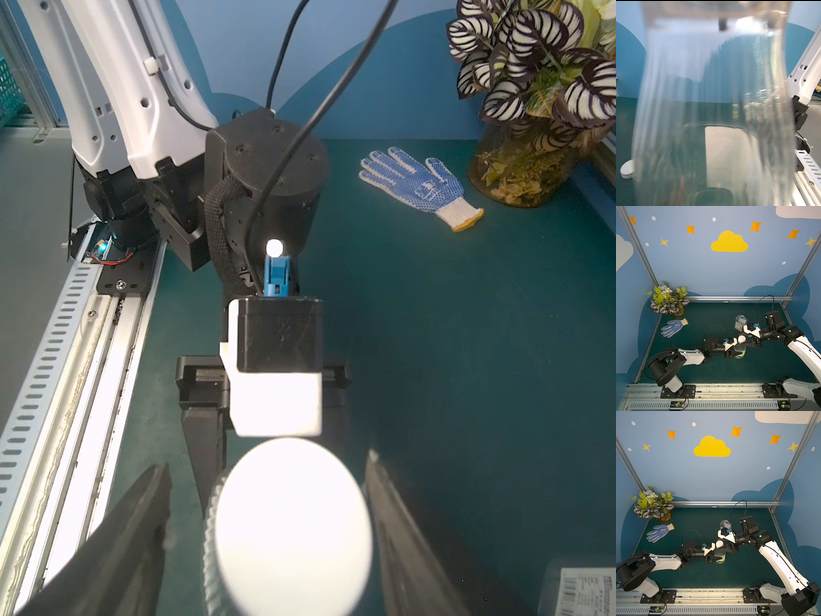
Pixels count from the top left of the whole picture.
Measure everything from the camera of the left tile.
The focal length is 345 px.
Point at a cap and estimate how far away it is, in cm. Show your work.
Pixel: (292, 528)
Endpoints: (213, 527), (371, 527)
Size in pixels = 371 − 213 = 158 px
Actual size ≈ 3.7 cm
Depth = focal length × actual size ÷ size in pixels = 345 × 3.7 ÷ 158 = 8.1 cm
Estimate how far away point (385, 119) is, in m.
0.698
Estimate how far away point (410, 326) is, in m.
0.464
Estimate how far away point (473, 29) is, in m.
0.456
